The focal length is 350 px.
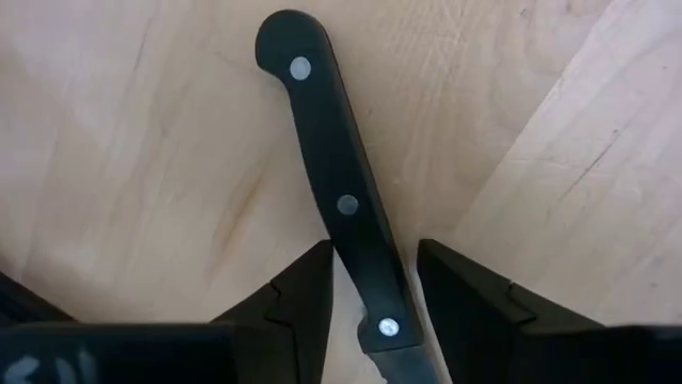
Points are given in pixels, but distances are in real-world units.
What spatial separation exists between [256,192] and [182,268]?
3.3 centimetres

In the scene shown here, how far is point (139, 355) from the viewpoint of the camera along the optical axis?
3.5cm

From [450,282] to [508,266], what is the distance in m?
0.018

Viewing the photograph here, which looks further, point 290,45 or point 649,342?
point 290,45

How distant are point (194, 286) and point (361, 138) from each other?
0.063 meters

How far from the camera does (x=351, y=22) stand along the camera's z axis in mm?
72

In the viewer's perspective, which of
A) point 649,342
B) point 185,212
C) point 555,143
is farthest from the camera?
point 185,212

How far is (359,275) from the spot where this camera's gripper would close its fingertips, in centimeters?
2.7

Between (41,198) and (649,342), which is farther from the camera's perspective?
(41,198)

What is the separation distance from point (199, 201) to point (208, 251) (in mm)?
14

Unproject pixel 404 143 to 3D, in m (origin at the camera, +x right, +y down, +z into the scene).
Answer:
(0.014, -0.011, 0.076)

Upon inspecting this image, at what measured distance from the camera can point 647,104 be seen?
2.55 inches

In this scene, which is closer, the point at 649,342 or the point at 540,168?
the point at 649,342

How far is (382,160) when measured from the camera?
7.9cm

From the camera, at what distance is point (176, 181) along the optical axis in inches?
3.46

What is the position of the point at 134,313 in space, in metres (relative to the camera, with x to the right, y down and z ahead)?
(-0.064, 0.036, 0.104)

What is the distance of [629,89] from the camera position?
2.55 inches

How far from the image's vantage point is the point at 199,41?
7.7 centimetres

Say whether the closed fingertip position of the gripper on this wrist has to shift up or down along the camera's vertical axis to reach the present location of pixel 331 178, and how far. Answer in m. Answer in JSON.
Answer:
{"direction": "up", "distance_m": 0.022}

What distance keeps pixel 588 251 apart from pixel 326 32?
0.243ft

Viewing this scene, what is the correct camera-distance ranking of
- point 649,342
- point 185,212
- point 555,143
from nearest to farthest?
point 649,342 < point 555,143 < point 185,212

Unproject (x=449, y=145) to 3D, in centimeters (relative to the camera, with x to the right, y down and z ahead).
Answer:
(2.3, -1.0, 7.4)

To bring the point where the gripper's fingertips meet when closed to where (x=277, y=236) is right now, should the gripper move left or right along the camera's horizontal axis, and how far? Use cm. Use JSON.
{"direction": "left", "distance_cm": 2.7}

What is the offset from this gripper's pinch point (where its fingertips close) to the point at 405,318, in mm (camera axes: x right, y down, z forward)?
(5, 12, -24)

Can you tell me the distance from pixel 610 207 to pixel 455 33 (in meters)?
0.048

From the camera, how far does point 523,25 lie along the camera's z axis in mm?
65

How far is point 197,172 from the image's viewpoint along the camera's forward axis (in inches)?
3.40
